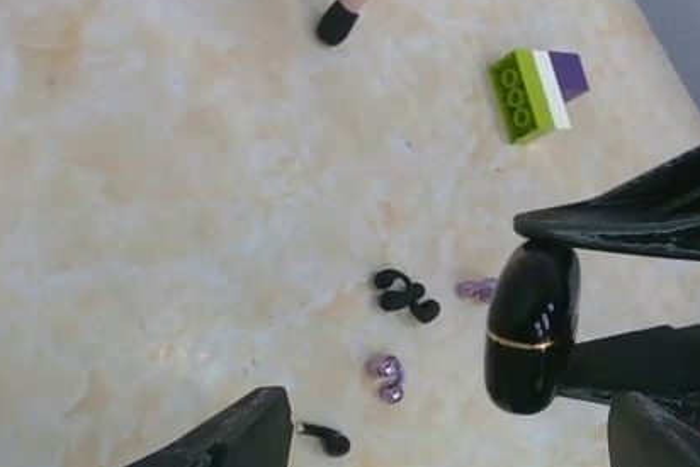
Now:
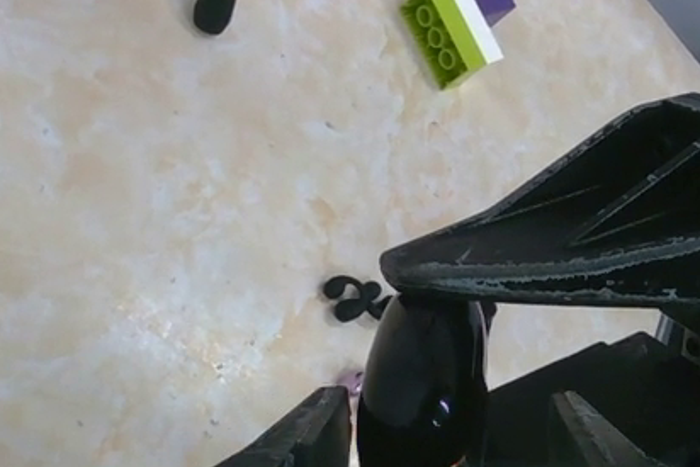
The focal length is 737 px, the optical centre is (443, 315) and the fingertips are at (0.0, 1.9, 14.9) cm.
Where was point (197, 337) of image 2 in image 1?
[259, 285]
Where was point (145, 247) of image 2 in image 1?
[233, 196]
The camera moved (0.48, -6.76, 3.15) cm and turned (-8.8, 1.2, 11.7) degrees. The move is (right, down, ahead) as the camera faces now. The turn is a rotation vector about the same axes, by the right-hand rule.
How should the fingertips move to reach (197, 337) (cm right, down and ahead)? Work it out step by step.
Same point in image 1: (259, 285)
Lens distortion: small
Corrected for the turn = (259, 285) rotated by (8.8, -1.2, -11.7) degrees = (226, 211)
Shift in y = 211 − 337 = -126 px
Pixels from centre = 211 − 315 = -104 px
Depth = (focal length × move down − pixels from centre × move ahead) ÷ shift = (737 × (-6.76) − (-104) × 3.15) ÷ (-126) = (-4982.12 − (-327.6)) ÷ (-126) = -4654.52 ÷ (-126) = 36.9 cm
Right of the camera = (x − centre x) × depth ÷ focal length = (197 − 443) × 36.9 ÷ 737 = -12.3 cm
Down from the camera = (y − centre y) × depth ÷ focal length = (337 − 315) × 36.9 ÷ 737 = 1.1 cm
Offset = (right, down, depth) − fingertips = (-12.3, 1.1, 36.9) − (0.0, 1.9, 14.9) = (-12.3, -0.8, 22.0) cm
Between the fingers? no
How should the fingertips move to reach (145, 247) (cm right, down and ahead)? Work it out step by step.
Same point in image 1: (233, 196)
Lens distortion: small
Corrected for the turn = (233, 196) rotated by (8.8, -1.2, -11.7) degrees = (177, 125)
Shift in y = 125 − 247 = -122 px
Pixels from centre = 125 − 315 = -190 px
Depth = (focal length × move down − pixels from centre × move ahead) ÷ shift = (737 × (-6.76) − (-190) × 3.15) ÷ (-122) = (-4982.12 − (-598.5)) ÷ (-122) = -4383.62 ÷ (-122) = 35.9 cm
Right of the camera = (x − centre x) × depth ÷ focal length = (145 − 443) × 35.9 ÷ 737 = -14.5 cm
Down from the camera = (y − centre y) × depth ÷ focal length = (247 − 315) × 35.9 ÷ 737 = -3.3 cm
Offset = (right, down, depth) − fingertips = (-14.5, -3.3, 35.9) − (0.0, 1.9, 14.9) = (-14.5, -5.2, 21.0) cm
Between the fingers? no
